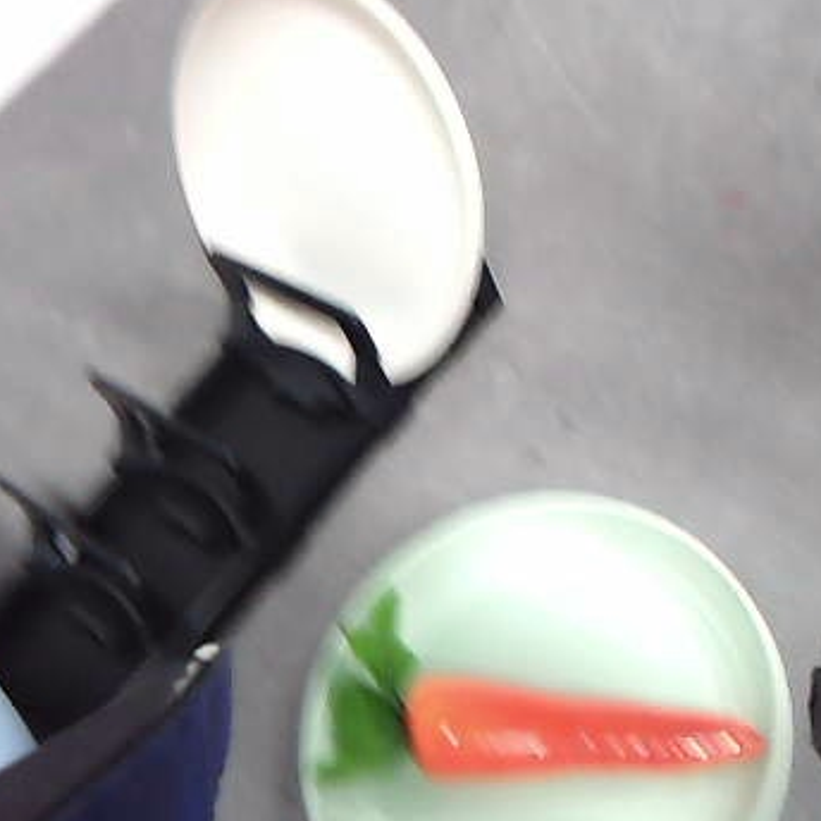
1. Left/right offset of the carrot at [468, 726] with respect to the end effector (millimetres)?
left: 23
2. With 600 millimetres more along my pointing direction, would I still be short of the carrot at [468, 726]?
no
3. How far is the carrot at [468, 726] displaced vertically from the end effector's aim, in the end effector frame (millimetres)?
down: 180
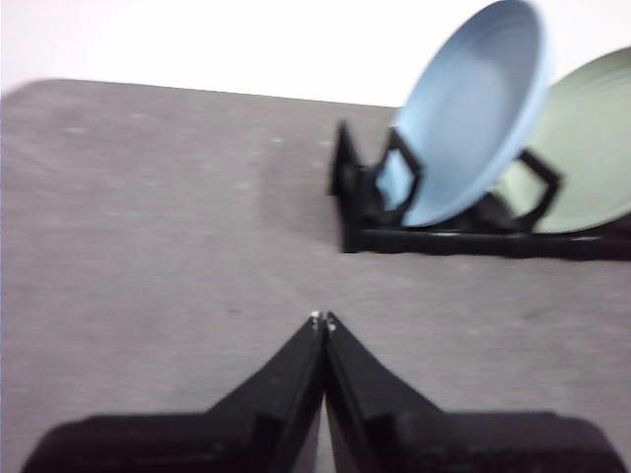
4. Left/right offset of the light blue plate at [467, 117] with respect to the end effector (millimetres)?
right: 127
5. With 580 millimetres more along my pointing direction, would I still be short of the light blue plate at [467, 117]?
no
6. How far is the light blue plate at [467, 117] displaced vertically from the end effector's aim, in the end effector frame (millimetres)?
up: 32
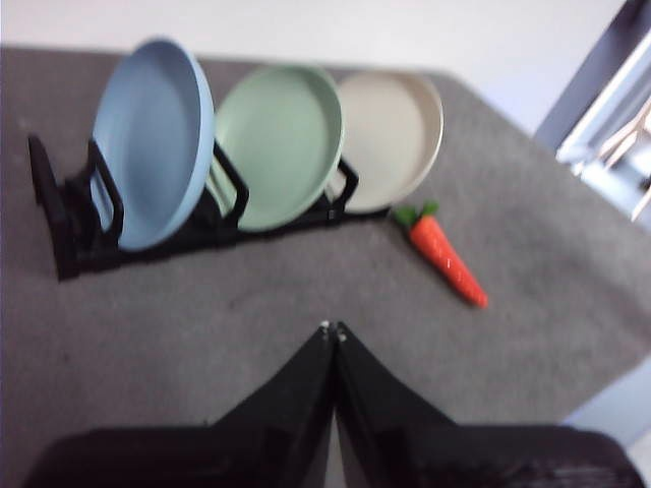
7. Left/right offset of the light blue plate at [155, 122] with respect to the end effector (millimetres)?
left: 172
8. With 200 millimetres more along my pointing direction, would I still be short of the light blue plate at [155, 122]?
yes
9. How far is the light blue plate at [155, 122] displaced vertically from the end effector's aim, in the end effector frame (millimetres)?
up: 26
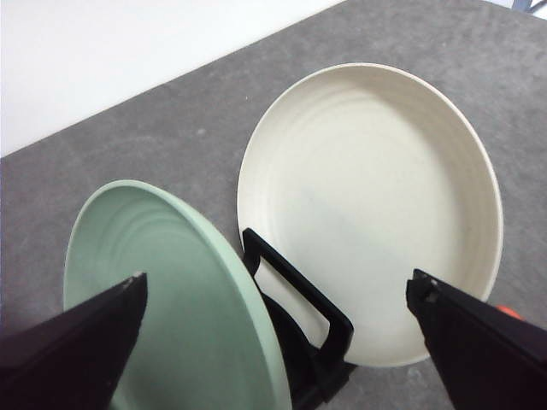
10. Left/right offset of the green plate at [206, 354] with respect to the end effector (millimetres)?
left: 40
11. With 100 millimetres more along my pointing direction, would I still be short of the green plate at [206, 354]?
no
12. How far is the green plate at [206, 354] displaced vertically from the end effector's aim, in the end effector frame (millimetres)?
down: 78
